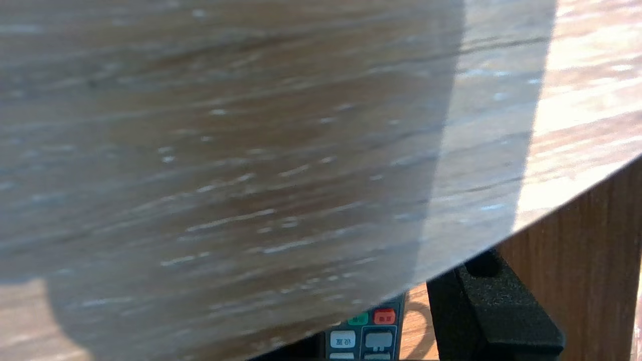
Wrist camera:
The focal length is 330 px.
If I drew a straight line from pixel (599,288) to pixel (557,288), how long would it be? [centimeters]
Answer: 1.8 cm
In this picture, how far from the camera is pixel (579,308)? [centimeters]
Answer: 12.8 cm
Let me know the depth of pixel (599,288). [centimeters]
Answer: 12.0 cm
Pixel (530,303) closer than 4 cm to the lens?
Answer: no
